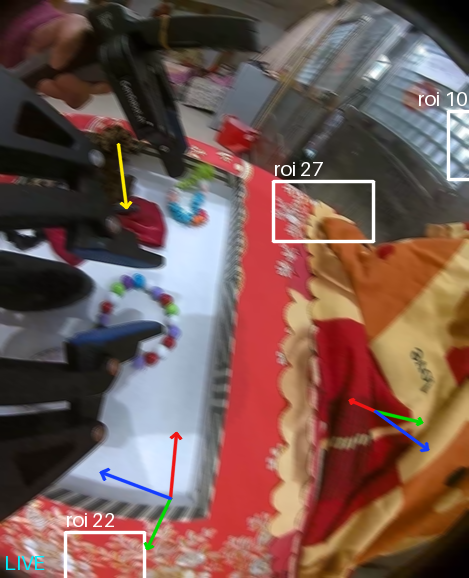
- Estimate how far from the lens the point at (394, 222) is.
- 425 mm
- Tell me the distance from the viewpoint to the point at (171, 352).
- 163 mm
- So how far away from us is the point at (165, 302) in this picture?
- 172 mm
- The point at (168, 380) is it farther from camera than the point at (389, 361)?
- no
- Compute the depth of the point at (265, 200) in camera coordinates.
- 315 mm
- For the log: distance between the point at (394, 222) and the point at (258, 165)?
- 1397 mm
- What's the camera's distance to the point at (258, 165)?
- 1550 mm
